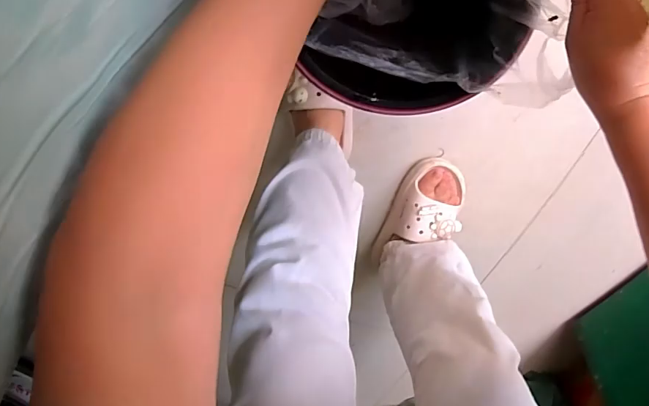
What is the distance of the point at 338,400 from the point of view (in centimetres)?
36.4

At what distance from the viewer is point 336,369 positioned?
1.244 feet

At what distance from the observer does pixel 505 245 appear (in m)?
0.767

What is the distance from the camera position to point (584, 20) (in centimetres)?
24.6

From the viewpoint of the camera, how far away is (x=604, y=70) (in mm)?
239

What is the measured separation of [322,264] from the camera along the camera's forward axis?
0.454 m
